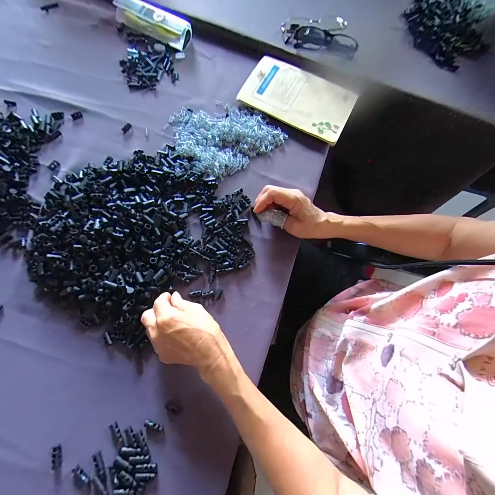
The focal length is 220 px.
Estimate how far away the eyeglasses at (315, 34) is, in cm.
43.6
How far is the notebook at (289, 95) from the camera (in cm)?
42.0
